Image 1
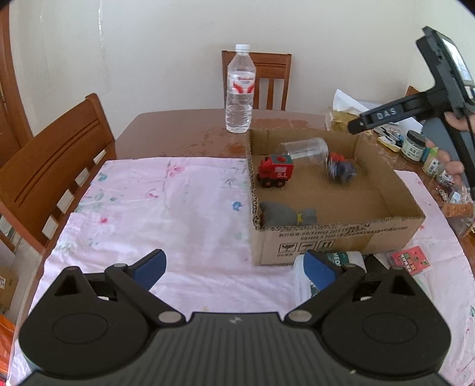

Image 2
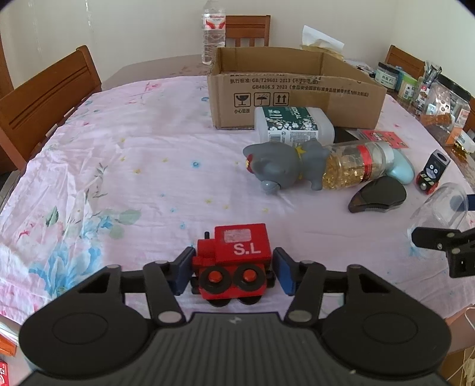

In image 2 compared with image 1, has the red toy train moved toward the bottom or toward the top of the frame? toward the bottom
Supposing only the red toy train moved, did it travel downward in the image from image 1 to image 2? yes
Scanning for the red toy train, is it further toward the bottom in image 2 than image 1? yes
